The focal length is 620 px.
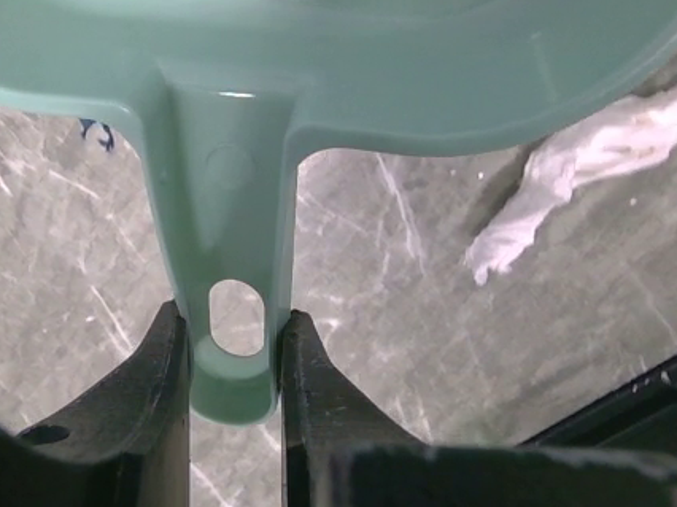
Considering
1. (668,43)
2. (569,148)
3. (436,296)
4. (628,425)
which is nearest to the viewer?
(668,43)

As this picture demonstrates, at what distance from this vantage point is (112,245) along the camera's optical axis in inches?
9.47

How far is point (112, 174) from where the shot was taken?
8.85 inches

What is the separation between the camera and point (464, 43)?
110mm

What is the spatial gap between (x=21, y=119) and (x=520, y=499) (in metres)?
0.224

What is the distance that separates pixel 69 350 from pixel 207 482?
23.7cm

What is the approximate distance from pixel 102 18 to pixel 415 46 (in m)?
0.057

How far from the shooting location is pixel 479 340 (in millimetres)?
277

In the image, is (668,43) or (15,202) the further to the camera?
(15,202)

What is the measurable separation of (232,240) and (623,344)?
221 mm

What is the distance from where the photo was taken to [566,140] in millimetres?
218

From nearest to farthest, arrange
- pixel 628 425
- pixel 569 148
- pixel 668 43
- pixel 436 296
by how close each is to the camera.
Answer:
1. pixel 668 43
2. pixel 569 148
3. pixel 436 296
4. pixel 628 425

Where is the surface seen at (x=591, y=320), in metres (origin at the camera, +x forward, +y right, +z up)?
(0.275, 0.106, -0.028)

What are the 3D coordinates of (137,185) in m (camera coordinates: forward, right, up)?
(0.228, -0.076, 0.026)

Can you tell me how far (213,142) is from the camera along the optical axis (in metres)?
0.109

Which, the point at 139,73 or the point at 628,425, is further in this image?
the point at 628,425

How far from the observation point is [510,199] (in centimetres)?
23.0

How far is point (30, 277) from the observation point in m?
0.245

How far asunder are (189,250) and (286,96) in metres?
0.036

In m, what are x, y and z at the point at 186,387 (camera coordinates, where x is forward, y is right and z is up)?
(0.093, -0.023, -0.020)

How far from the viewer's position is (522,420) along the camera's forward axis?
30.4 centimetres

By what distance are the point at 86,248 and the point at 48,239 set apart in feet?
0.050
